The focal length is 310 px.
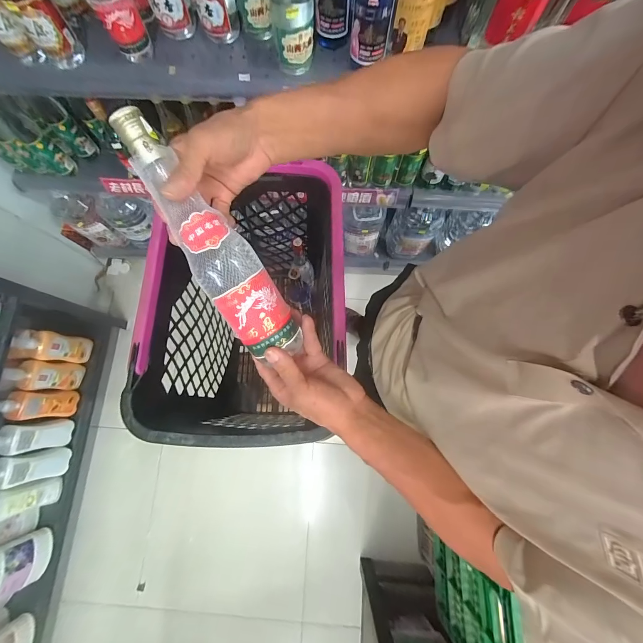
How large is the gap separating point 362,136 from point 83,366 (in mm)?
1244

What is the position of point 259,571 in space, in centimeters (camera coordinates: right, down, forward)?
(-23.6, 95.6, 118.7)

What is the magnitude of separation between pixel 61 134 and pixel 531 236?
113.4cm

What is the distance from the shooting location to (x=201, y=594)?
1.100 m

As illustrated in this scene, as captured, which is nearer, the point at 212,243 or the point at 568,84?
the point at 568,84

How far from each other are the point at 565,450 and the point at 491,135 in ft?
0.790

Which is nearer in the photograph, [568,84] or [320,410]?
[568,84]

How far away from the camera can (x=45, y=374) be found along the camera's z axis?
3.257 ft

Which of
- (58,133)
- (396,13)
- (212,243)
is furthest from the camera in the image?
(58,133)

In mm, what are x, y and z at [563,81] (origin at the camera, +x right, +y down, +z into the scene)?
(156, -155, 203)

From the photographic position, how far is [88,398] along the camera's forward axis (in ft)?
3.830

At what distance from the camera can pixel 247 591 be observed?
114.5cm

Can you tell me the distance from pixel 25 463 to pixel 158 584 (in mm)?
616

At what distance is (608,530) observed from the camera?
18.4 cm

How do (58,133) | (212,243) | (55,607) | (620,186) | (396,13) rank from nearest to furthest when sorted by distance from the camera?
(620,186)
(212,243)
(396,13)
(58,133)
(55,607)

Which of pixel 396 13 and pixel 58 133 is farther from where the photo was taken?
pixel 58 133

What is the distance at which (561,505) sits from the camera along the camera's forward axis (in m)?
0.210

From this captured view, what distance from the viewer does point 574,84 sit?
19.8 cm

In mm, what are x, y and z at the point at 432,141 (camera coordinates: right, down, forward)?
(106, -172, 299)

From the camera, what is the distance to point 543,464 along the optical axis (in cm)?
21.7

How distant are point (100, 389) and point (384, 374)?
1.257 meters

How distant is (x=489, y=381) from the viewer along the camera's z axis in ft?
0.809
